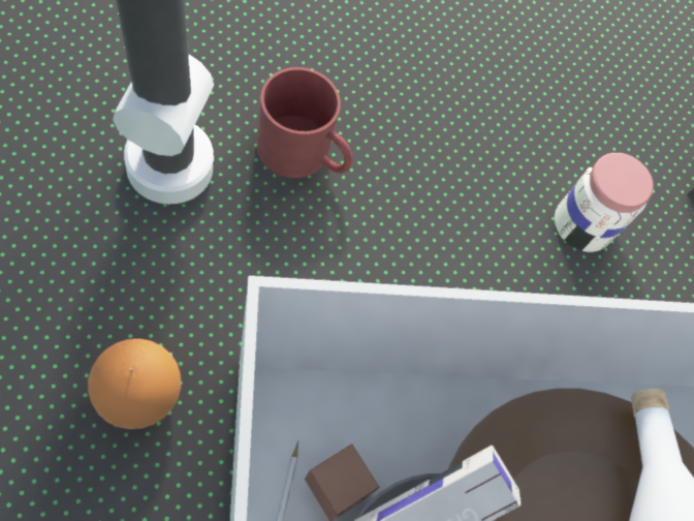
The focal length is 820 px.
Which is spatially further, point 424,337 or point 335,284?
point 424,337

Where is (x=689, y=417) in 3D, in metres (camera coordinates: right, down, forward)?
(0.377, 0.172, 0.893)

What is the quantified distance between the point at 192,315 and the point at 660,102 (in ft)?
2.20

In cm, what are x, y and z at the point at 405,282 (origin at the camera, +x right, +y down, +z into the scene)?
(6.5, 2.5, 91.2)

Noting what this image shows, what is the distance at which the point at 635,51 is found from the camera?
110.6cm

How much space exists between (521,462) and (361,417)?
17.7 cm

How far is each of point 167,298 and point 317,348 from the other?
0.594ft

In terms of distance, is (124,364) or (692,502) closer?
(692,502)

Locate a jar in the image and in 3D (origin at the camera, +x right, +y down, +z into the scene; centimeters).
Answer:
(603, 202), at (27.5, -6.2, 87.1)

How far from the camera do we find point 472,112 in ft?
3.35

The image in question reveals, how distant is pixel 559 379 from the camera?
885mm

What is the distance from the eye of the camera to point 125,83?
964 mm

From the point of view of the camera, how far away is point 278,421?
2.707ft

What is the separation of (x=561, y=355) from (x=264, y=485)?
0.32 metres

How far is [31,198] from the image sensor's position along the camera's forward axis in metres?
0.89

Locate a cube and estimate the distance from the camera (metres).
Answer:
(341, 482), 0.762 metres

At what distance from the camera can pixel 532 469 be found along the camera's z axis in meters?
0.73

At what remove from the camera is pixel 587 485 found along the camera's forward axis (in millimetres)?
728

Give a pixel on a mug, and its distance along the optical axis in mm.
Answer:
(300, 111), 966 mm

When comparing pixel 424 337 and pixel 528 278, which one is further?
pixel 528 278
